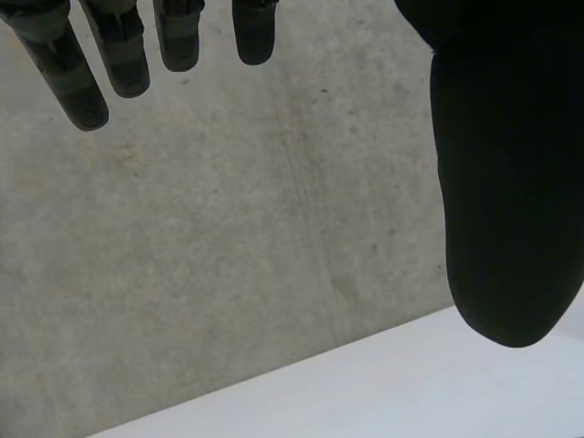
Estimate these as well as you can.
sensor-to-spot at column 74, row 270 distance: 668mm
measured depth of the spot at column 333, row 124: 755mm
depth to the spot at column 409, row 80: 781mm
measured distance the spot at column 74, row 270 to the spot at column 261, row 391: 345mm
the spot at column 261, row 391 depth value: 714mm
far object the spot at column 402, row 155 vs the spot at column 124, row 123: The spot at column 402, row 155
the spot at column 137, row 411 depth (from camera): 710mm
